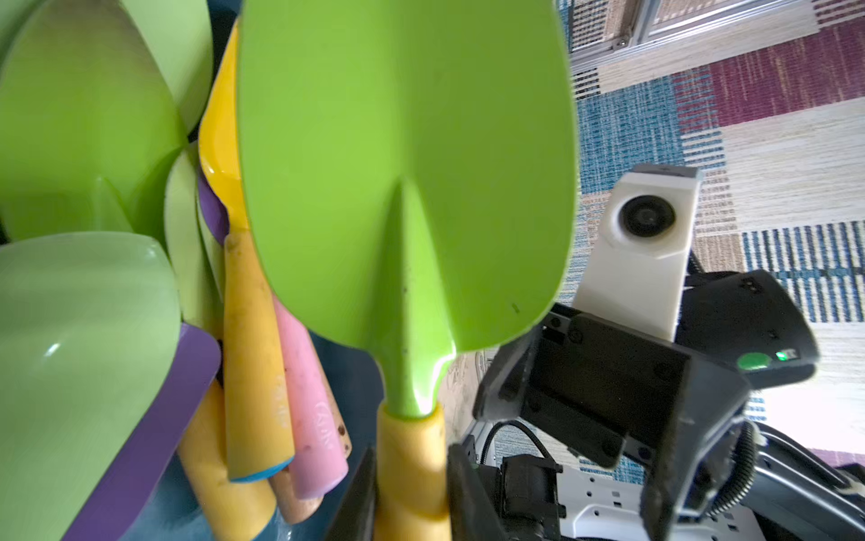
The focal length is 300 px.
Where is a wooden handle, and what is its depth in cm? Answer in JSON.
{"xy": [259, 442], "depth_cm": 12.6}
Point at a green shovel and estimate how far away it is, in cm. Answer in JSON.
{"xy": [407, 113], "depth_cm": 5.2}
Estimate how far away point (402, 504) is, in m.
0.070
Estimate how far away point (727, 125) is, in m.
0.582
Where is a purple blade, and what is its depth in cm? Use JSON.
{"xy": [112, 508], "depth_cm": 11.1}
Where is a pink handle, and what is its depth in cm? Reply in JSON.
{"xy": [320, 466], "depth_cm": 13.6}
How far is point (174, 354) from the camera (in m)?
0.122
